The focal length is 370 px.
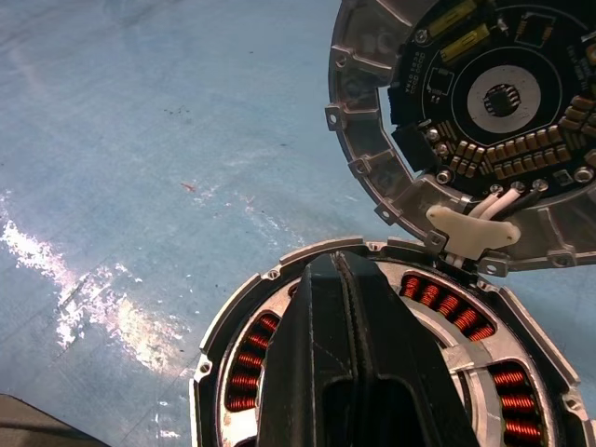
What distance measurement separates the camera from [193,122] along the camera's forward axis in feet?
0.790

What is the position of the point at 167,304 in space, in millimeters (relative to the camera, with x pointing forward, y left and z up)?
(157, 55, -35)

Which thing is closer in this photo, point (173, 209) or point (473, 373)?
point (473, 373)

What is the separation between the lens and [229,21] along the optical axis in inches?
13.36

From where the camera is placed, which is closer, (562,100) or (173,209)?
(562,100)

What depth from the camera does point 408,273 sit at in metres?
0.105

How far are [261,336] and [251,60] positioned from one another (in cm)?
24.4

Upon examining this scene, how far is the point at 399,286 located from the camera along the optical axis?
0.104 metres

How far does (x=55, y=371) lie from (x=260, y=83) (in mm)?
210

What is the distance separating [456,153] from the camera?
3.82 inches

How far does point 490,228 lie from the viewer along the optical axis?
0.322 ft

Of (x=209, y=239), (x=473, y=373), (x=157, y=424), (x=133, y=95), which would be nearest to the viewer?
(x=473, y=373)

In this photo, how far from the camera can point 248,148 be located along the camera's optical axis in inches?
8.55

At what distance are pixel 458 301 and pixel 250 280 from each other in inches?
2.42

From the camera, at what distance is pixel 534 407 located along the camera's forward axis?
9.0 cm

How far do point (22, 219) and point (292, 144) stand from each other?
0.157 meters

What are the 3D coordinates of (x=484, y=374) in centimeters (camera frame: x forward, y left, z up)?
(9.6, -5.0, -4.0)
